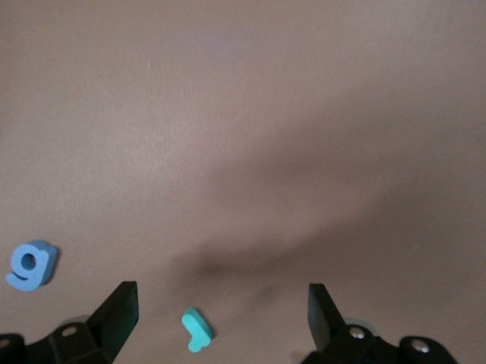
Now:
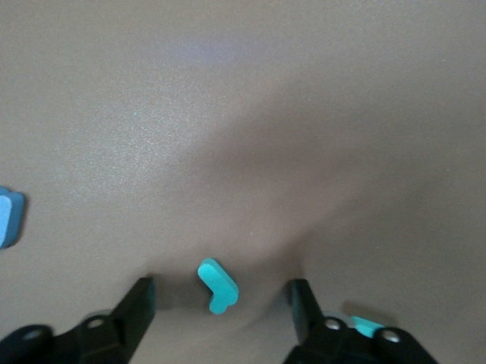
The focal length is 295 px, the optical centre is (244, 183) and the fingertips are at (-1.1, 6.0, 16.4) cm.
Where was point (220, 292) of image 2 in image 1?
[197, 337]
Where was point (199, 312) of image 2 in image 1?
[180, 348]
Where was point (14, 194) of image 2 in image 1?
[50, 248]
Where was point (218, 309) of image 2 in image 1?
[195, 348]
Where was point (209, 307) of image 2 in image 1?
[188, 346]
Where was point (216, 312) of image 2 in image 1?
[193, 350]
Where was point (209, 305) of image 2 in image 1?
[188, 345]
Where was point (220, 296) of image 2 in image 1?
[197, 340]
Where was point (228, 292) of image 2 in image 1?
[203, 337]
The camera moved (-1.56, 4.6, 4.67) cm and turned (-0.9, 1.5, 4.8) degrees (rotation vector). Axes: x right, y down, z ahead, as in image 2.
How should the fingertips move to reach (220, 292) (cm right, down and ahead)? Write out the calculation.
In image 1: (197, 337)
Lens distortion: small
Without the rotation = (197, 337) rotated by (0.9, -1.5, -4.8) degrees = (202, 335)
Disparity in y = 335 - 292 = 43 px
Pixels from centre = 335 - 183 = 152 px
Depth = (focal length × move down - pixels from centre × move ahead) / disparity = (295 × 4.6 - 152 × 4.67) / 43 = (1357 - 709.84) / 43 = 647.16 / 43 = 15.1 cm
Right of the camera = (x - centre x) × depth / focal length = (220 - 244) × 15.1 / 295 = -1.2 cm
Down from the camera = (y - centre y) × depth / focal length = (292 - 183) × 15.1 / 295 = 5.6 cm
From the fingertips = (right, down, depth) - fingertips = (-1.2, 5.6, 15.1) - (-1.1, 6.0, 16.4) = (-0.1, -0.4, -1.3) cm
Between the fingers? yes
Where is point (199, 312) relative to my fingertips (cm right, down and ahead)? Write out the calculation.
In image 1: (180, 348)
Lens distortion: small
Without the rotation = (180, 348) rotated by (0.9, -1.5, -4.8) degrees = (186, 348)
Disparity in y = 348 - 312 = 36 px
Pixels from centre = 348 - 183 = 165 px
Depth = (focal length × move down - pixels from centre × move ahead) / disparity = (295 × 4.6 - 165 × 4.67) / 36 = (1357 - 770.55) / 36 = 586.45 / 36 = 16.3 cm
Right of the camera = (x - centre x) × depth / focal length = (199 - 244) × 16.3 / 295 = -2.5 cm
Down from the camera = (y - centre y) × depth / focal length = (312 - 183) × 16.3 / 295 = 7.1 cm
From the fingertips = (right, down, depth) - fingertips = (-2.5, 7.1, 16.3) - (-1.1, 6.0, 16.4) = (-1.4, 1.1, -0.1) cm
Between the fingers? maybe
